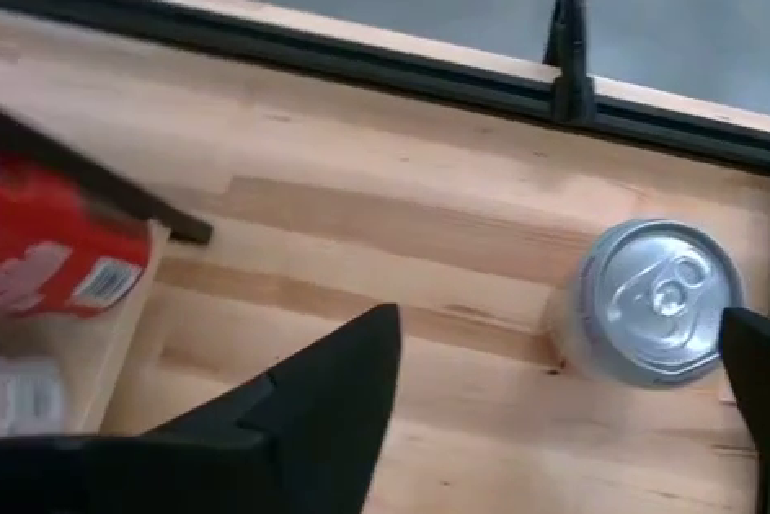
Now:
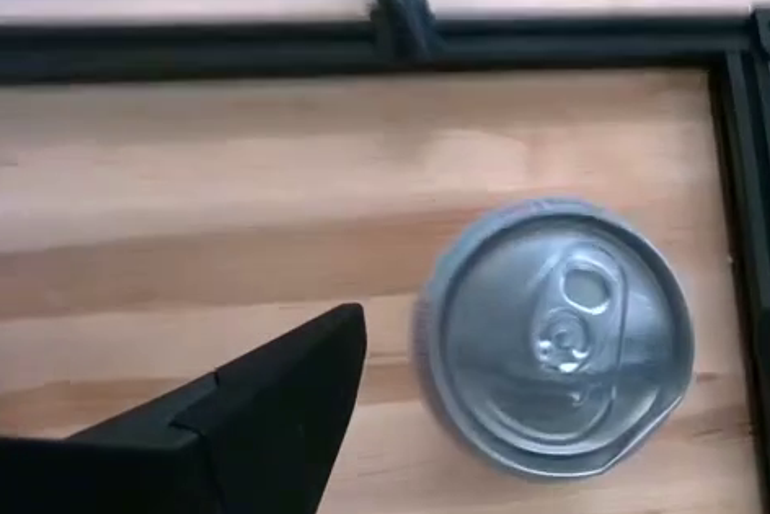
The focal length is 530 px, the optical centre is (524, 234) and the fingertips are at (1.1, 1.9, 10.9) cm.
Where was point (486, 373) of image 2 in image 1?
[621, 304]
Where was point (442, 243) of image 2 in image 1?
[560, 252]
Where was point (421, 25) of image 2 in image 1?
[589, 99]
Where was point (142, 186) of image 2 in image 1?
[366, 158]
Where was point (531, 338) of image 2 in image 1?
[651, 291]
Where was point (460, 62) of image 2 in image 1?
[604, 131]
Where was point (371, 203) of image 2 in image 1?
[517, 211]
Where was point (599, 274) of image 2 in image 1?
[699, 267]
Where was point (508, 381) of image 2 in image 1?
[633, 311]
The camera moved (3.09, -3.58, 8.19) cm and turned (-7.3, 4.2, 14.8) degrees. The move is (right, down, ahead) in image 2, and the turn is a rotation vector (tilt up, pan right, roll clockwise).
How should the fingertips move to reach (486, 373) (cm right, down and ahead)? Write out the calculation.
In image 1: (621, 304)
Lens distortion: small
Without the rotation = (621, 304) rotated by (7.3, -4.2, -14.8) degrees = (587, 215)
Parallax in y = 215 − 373 = -158 px
Pixels from centre = 215 − 234 = -19 px
Depth = (focal length × move down − pixels from centre × move ahead) / parallax = (530 × (-3.58) − (-19) × 8.19) / (-158) = (-1897.4 − (-155.61)) / (-158) = -1741.79 / (-158) = 11.0 cm
Right of the camera = (x − centre x) × depth / focal length = (486 − 524) × 11.0 / 530 = -0.8 cm
Down from the camera = (y − centre y) × depth / focal length = (373 − 234) × 11.0 / 530 = 2.9 cm
From the fingertips = (right, down, depth) − fingertips = (-0.8, 2.9, 11.0) − (1.1, 1.9, 10.9) = (-1.9, 1.0, 0.1) cm
Between the fingers? maybe
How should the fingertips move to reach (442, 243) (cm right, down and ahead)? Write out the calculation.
In image 1: (560, 252)
Lens distortion: small
Without the rotation = (560, 252) rotated by (7.3, -4.2, -14.8) degrees = (516, 180)
Parallax in x = 516 − 442 = 74 px
Pixels from centre = 516 − 524 = -8 px
Depth = (focal length × move right − pixels from centre × move ahead) / parallax = (530 × 3.09 − (-8) × 8.19) / 74 = (1637.7 − (-65.52)) / 74 = 1703.22 / 74 = 23.0 cm
Right of the camera = (x − centre x) × depth / focal length = (442 − 524) × 23.0 / 530 = -3.6 cm
Down from the camera = (y − centre y) × depth / focal length = (243 − 234) × 23.0 / 530 = 0.4 cm
From the fingertips = (right, down, depth) − fingertips = (-3.6, 0.4, 23.0) − (1.1, 1.9, 10.9) = (-4.7, -1.5, 12.1) cm
Between the fingers? no
